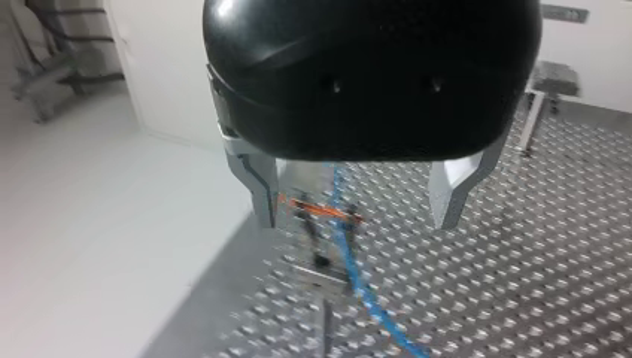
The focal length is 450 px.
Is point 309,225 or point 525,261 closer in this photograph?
point 309,225

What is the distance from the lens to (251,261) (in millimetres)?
409

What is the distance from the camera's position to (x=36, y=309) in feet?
3.786

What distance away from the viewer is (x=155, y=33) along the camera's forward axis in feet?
4.684

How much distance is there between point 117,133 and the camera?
1725mm

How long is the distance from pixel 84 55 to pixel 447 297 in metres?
1.933

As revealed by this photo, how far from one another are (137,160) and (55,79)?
0.533 meters

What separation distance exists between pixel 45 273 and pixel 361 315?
1.173 metres

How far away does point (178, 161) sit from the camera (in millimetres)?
1602

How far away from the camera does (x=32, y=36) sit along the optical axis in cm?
184.0

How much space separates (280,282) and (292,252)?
35 mm

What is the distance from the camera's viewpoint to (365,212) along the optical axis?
0.462 metres

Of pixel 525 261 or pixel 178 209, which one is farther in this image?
pixel 178 209

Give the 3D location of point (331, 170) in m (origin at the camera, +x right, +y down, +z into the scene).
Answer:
(0.012, -0.025, 0.514)

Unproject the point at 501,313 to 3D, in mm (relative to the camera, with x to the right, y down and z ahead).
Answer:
(148, 99, 372)

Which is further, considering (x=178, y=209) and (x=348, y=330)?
(x=178, y=209)

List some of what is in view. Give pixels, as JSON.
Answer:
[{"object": "small clip", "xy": [316, 224]}]

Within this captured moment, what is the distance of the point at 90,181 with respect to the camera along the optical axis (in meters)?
1.520
